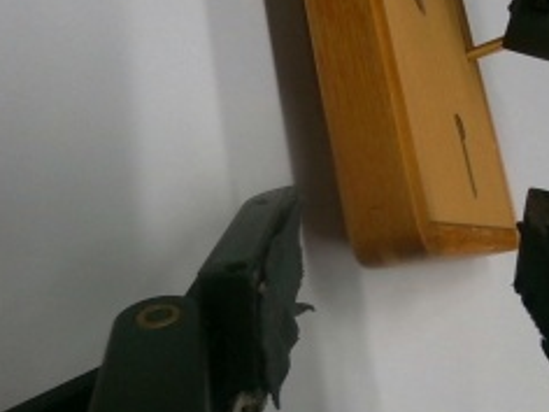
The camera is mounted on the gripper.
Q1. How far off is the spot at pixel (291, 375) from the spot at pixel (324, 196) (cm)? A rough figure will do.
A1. They're about 5 centimetres apart.

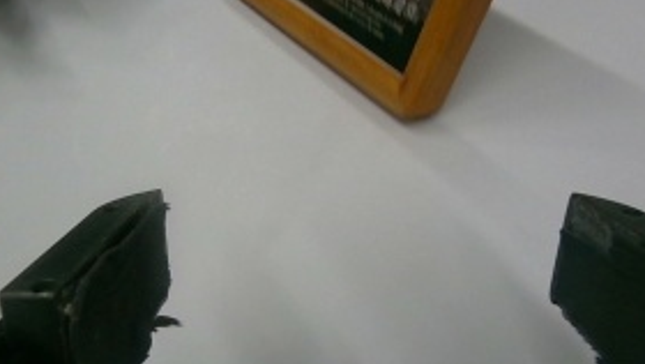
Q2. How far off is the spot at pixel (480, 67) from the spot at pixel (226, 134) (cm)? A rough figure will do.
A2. They're about 13 centimetres apart.

